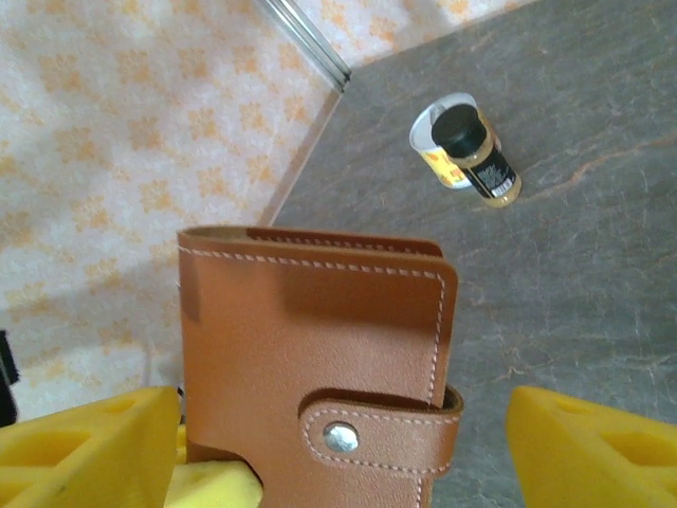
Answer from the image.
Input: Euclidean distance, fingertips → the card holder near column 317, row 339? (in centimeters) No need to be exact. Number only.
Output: 2
